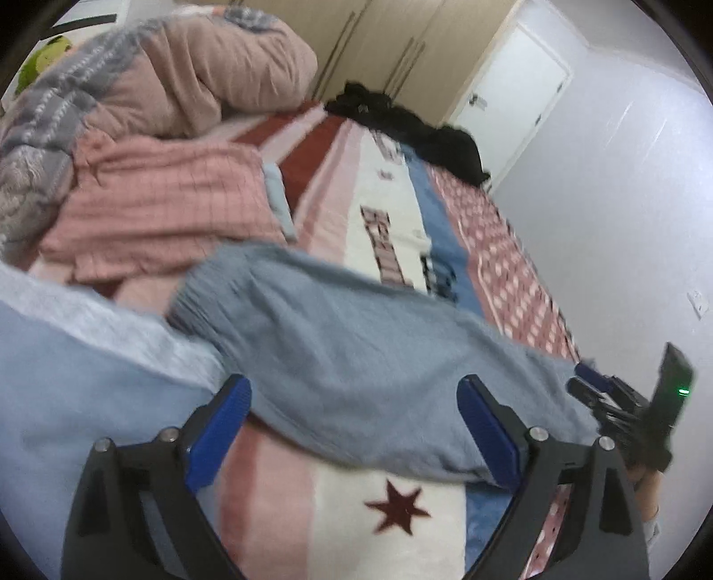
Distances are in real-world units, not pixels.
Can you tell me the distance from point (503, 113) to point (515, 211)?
100.0 cm

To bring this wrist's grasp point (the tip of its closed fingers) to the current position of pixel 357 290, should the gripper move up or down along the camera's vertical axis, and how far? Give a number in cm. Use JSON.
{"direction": "up", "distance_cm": 4.5}

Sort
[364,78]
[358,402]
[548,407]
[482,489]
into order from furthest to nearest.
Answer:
[364,78], [548,407], [482,489], [358,402]

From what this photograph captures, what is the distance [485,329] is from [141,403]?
35.5 centimetres

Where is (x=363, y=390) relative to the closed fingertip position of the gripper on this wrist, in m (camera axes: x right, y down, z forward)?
(0.006, 0.025, 0.046)

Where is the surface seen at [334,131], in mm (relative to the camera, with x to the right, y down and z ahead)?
(-58, -495, 690)

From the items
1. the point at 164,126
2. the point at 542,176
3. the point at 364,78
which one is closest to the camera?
the point at 164,126

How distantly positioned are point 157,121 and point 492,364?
2.045ft

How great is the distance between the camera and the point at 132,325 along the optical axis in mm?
94

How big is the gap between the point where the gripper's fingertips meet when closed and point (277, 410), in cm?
6.5

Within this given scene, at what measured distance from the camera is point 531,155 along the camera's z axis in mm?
2017

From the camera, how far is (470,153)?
78.6 centimetres

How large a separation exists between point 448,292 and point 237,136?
0.524 meters

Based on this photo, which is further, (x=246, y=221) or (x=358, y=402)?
(x=246, y=221)

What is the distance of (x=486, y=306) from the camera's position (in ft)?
1.279

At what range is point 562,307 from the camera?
4.996 feet

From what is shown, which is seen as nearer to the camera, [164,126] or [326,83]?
[164,126]

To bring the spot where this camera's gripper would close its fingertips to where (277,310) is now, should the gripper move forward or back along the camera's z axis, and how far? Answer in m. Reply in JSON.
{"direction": "forward", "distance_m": 0.036}

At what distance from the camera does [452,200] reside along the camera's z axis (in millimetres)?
661

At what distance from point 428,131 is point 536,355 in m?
0.845

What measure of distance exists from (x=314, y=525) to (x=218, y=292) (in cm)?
17.0

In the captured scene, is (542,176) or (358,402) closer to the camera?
(358,402)

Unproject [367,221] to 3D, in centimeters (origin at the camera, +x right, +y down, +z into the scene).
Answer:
(2.1, -12.2, 40.9)

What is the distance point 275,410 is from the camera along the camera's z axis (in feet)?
0.519

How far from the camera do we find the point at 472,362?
288mm

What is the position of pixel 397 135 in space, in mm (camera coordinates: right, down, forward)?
(158, -598, 855)

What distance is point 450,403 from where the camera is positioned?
24.4 cm
